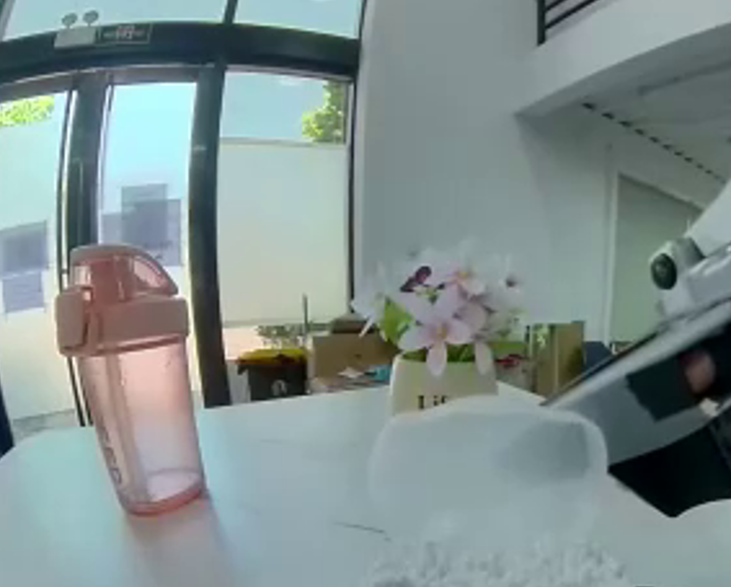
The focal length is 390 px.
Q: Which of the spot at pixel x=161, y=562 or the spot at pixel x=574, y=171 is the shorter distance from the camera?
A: The spot at pixel x=161, y=562
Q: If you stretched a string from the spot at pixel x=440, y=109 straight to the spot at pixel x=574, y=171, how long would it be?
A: 1.25 m
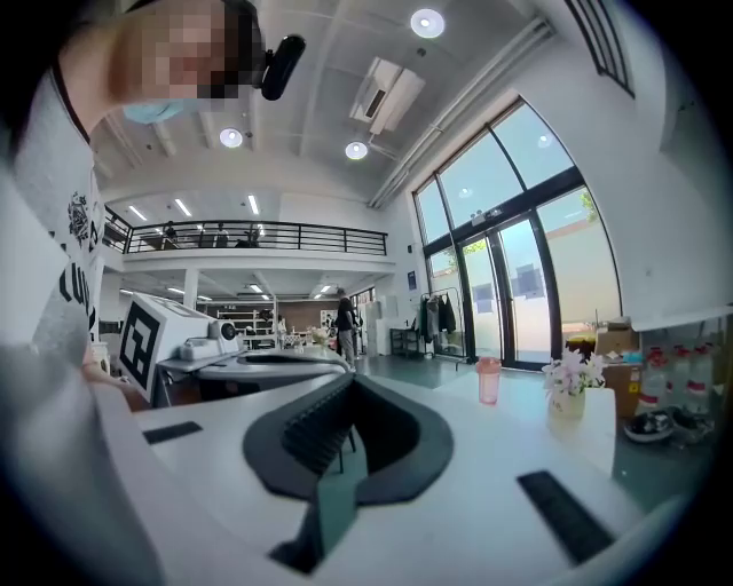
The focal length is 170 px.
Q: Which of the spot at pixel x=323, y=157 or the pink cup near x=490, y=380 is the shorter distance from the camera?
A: The pink cup near x=490, y=380
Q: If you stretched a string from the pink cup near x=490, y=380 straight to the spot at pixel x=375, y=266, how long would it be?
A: 4.32 m
